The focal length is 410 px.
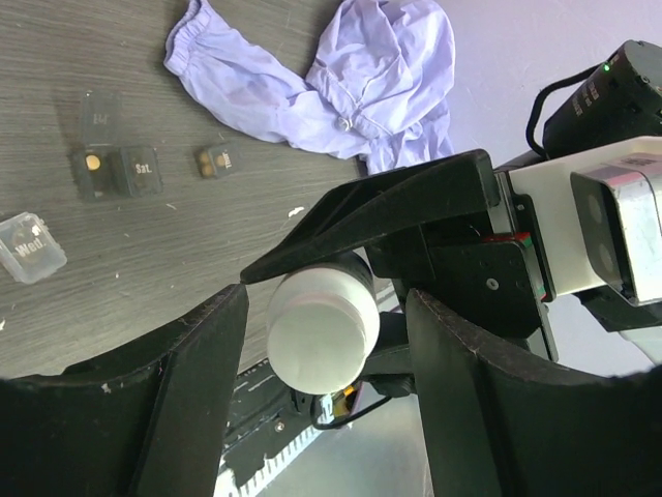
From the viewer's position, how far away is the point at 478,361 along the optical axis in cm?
8.3

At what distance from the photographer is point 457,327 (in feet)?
0.345

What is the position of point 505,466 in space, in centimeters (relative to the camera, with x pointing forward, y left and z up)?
(7.2, -3.1, -3.9)

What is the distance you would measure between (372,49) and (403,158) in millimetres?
159

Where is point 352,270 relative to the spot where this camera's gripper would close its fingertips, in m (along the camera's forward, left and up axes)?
(0.033, -0.012, 0.008)

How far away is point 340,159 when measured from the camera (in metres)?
0.580

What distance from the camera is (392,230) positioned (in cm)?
17.5

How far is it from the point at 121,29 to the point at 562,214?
0.351 meters

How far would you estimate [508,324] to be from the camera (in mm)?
181

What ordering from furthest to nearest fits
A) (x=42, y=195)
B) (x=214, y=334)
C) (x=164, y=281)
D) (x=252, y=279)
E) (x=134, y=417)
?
(x=164, y=281), (x=42, y=195), (x=252, y=279), (x=214, y=334), (x=134, y=417)

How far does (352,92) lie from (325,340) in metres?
0.437

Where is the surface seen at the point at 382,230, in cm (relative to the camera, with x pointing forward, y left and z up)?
(17.6, -2.2, 0.9)

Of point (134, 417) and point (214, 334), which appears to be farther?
point (214, 334)

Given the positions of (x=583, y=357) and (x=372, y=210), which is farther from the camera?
(x=583, y=357)

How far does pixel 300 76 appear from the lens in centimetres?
51.2

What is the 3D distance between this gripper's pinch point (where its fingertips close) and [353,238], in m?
0.039

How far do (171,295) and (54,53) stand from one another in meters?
0.201

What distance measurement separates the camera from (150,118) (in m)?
0.344

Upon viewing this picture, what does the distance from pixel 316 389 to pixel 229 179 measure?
299 millimetres

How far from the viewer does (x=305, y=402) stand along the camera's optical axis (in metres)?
0.478

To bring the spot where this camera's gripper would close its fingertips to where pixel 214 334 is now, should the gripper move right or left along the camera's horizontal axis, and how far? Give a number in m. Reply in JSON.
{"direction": "left", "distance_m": 0.029}

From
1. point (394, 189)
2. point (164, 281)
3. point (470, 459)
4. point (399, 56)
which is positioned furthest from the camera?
point (399, 56)

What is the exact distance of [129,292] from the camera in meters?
0.323

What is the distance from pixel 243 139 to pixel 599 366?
25.02 inches

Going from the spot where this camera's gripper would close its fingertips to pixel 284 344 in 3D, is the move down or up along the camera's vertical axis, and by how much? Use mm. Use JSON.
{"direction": "down", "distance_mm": 19}

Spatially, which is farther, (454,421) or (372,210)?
(372,210)

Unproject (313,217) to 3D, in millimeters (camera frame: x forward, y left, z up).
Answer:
(212, 9, 17)
